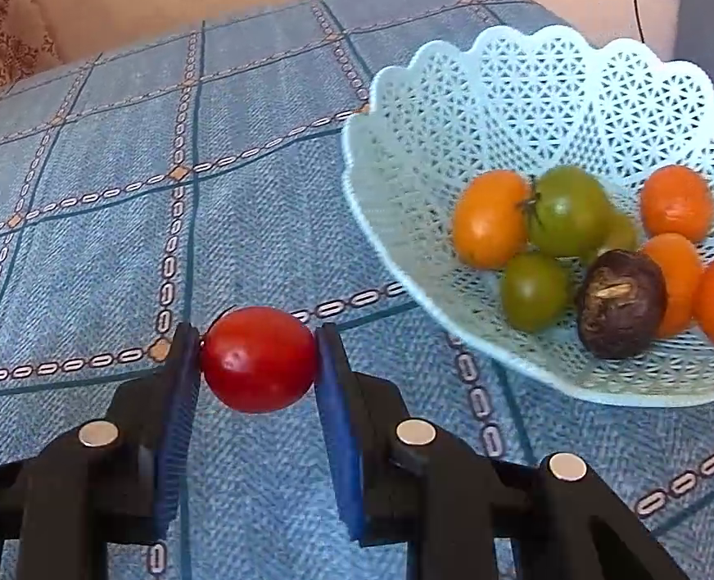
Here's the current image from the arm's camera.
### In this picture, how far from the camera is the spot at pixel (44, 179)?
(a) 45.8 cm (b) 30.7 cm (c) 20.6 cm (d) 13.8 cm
(b) 30.7 cm

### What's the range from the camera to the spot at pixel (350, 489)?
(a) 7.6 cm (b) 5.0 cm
(a) 7.6 cm

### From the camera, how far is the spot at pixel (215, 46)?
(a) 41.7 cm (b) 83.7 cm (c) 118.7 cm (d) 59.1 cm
(a) 41.7 cm

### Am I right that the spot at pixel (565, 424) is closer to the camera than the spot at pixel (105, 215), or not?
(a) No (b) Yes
(b) Yes

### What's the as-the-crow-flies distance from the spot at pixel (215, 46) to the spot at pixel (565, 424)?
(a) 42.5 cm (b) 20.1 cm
(a) 42.5 cm

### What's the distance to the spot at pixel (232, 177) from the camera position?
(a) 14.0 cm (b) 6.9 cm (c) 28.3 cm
(c) 28.3 cm

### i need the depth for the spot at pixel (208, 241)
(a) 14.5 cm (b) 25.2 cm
(b) 25.2 cm

